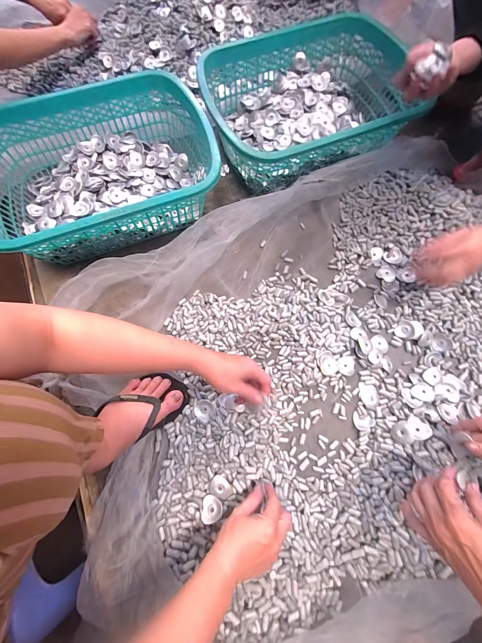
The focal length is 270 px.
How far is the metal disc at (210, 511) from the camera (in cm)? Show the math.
Edges: (209, 494), (209, 525)
Physical span ~ 4.9 cm
Span in pixels = 525 - 494 = 31 px
Distance from the camera = focal length * physical span / span in pixels = 270 * 4.9 / 31 = 42.7 cm
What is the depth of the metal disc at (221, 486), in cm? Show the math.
Edges: (212, 478), (231, 495)
Physical span ~ 4.2 cm
Span in pixels = sqrt((231 - 212)**2 + (495 - 478)**2) = 25 px
Distance from the camera = focal length * physical span / span in pixels = 270 * 4.2 / 25 = 45.4 cm
